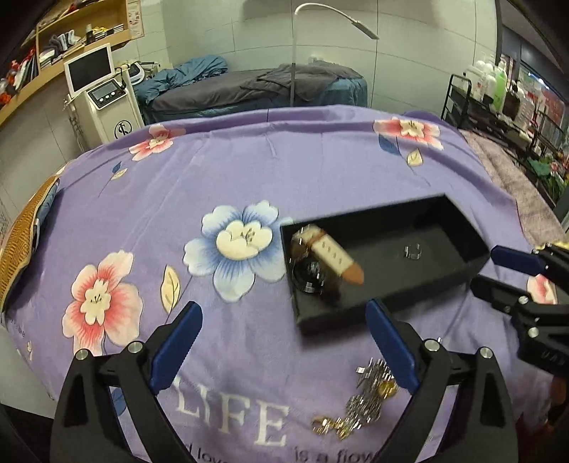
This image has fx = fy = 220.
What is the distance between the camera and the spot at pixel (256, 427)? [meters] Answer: approx. 0.117 m
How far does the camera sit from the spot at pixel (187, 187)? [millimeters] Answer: approx. 324 mm
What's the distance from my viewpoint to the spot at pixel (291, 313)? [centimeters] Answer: approx. 18.5 cm
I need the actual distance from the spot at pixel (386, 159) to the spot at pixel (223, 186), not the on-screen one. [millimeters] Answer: approx. 269 mm
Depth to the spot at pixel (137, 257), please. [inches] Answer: approx. 9.3 in
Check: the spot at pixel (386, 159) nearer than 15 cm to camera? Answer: no
